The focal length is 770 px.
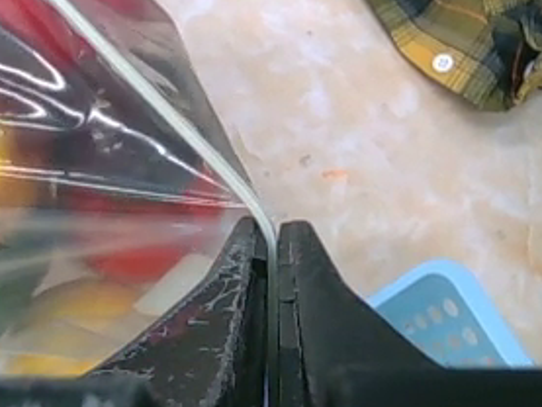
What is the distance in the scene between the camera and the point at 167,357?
0.275 feet

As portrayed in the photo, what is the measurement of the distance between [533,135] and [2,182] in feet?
1.22

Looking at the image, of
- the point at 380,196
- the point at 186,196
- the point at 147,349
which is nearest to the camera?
the point at 147,349

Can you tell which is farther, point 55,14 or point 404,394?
point 55,14

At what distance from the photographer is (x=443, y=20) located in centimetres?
46.5

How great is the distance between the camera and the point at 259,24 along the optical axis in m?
0.45

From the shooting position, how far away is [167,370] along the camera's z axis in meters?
0.08

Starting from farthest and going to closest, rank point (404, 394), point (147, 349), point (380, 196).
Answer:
point (380, 196)
point (147, 349)
point (404, 394)

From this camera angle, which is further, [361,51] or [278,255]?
[361,51]

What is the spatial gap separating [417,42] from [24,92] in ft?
1.09

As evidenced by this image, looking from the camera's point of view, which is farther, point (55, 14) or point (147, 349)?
point (55, 14)

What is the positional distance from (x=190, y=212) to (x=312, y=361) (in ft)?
0.29

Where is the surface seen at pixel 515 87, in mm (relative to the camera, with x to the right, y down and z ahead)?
(148, -70, 454)

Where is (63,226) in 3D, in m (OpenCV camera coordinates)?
(-0.048, 0.005, 0.181)

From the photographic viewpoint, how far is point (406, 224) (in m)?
0.43

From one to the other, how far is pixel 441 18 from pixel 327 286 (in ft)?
1.29

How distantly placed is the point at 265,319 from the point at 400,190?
1.158 ft

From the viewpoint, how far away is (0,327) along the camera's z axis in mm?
207

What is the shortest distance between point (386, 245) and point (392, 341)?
1.123 feet

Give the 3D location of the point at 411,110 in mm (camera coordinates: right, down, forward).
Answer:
(85, -56, 456)

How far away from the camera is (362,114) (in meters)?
0.45

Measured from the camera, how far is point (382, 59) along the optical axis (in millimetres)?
462

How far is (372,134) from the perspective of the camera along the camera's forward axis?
0.45 meters
